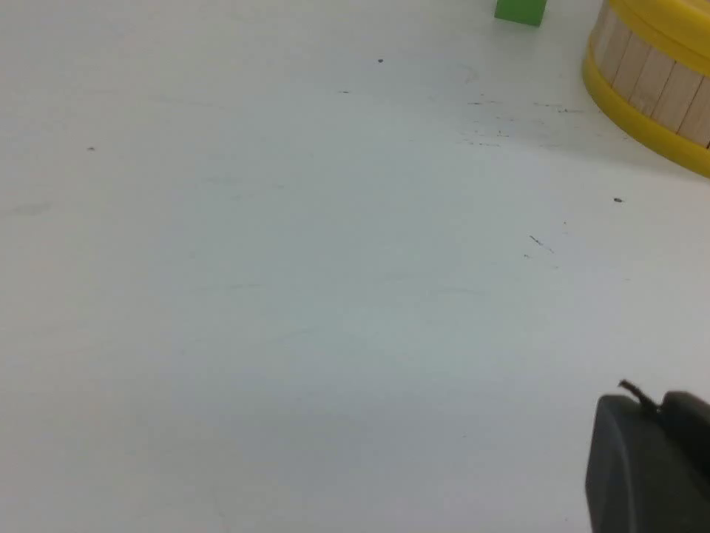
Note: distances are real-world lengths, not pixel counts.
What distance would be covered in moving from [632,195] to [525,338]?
0.12m

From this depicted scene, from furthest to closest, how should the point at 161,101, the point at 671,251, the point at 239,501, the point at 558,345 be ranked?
the point at 161,101
the point at 671,251
the point at 558,345
the point at 239,501

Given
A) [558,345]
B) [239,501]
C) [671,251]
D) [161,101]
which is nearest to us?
[239,501]

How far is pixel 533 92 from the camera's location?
1.352 feet

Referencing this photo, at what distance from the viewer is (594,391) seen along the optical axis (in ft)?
0.82

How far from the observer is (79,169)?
324 mm

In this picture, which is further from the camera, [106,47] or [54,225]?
[106,47]

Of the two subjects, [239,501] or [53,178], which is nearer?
[239,501]

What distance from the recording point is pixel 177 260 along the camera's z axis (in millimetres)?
285

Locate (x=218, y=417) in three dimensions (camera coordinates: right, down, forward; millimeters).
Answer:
(-47, 52, 232)

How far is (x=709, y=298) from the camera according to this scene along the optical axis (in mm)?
292

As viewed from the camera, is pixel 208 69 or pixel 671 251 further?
pixel 208 69

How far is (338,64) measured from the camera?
1.376 feet

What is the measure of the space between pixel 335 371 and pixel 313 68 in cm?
23.0

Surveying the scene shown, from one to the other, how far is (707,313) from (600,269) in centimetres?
4.8

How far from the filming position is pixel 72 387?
0.778ft

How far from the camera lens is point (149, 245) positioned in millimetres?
291

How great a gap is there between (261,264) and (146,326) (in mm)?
54

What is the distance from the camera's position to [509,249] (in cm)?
30.5

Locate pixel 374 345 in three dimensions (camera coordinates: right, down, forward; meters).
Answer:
(0.008, 0.031, 0.260)

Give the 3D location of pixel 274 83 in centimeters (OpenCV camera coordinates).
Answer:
(-4.7, -10.7, 39.6)

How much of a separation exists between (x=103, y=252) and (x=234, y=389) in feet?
0.30

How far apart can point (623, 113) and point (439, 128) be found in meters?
0.11
